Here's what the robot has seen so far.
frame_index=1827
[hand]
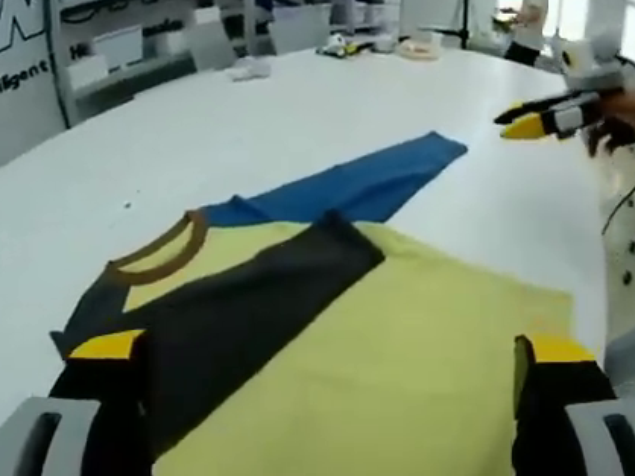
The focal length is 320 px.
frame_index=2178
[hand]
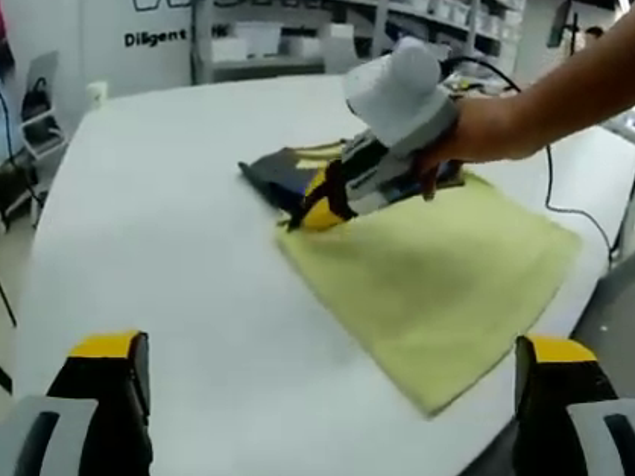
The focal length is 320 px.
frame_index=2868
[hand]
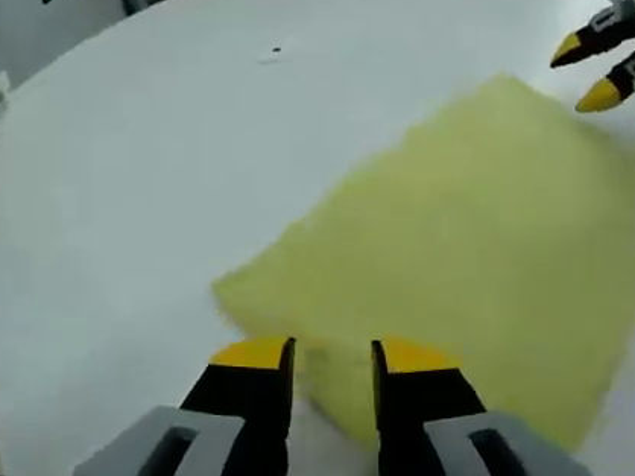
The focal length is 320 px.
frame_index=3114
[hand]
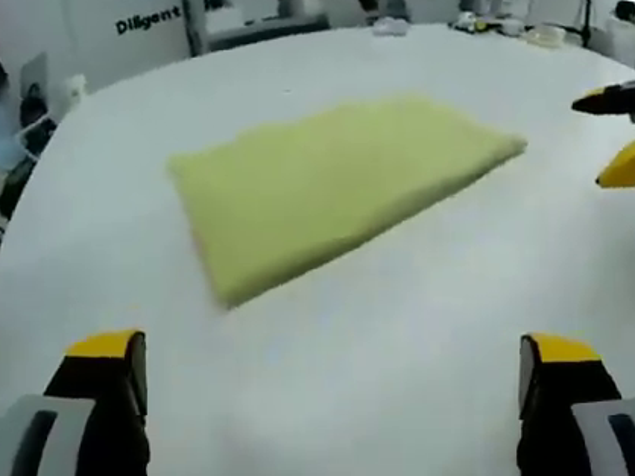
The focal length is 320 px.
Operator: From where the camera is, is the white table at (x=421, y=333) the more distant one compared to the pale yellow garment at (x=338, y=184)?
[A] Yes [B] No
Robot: [B] No
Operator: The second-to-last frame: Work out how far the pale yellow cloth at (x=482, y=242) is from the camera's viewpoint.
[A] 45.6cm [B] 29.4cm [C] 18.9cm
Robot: [C] 18.9cm
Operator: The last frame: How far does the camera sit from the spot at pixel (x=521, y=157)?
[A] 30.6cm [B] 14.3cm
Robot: [A] 30.6cm
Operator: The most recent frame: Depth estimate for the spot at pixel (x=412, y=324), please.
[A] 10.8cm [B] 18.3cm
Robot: [B] 18.3cm
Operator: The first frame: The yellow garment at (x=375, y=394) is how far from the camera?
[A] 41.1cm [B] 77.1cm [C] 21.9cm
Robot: [C] 21.9cm
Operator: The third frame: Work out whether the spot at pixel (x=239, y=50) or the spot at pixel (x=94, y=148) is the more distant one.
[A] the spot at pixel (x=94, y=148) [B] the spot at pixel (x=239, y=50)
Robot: [B] the spot at pixel (x=239, y=50)
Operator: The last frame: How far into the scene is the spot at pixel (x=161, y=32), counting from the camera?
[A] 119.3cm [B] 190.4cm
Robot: [B] 190.4cm
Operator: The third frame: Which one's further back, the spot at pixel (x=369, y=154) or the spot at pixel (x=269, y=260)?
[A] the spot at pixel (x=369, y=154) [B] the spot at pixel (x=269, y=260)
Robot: [A] the spot at pixel (x=369, y=154)
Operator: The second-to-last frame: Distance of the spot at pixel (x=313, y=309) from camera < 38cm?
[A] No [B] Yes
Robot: [B] Yes
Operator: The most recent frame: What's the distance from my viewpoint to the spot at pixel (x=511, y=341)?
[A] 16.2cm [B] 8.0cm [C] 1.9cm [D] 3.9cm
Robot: [A] 16.2cm
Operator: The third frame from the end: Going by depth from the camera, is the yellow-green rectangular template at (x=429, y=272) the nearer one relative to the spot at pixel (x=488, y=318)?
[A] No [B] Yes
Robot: [A] No
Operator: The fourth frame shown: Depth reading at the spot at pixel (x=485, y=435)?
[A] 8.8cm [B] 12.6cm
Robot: [B] 12.6cm
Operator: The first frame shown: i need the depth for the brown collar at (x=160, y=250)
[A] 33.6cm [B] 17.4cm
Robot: [A] 33.6cm
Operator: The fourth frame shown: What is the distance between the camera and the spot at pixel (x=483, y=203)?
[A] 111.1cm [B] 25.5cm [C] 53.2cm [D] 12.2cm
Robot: [B] 25.5cm
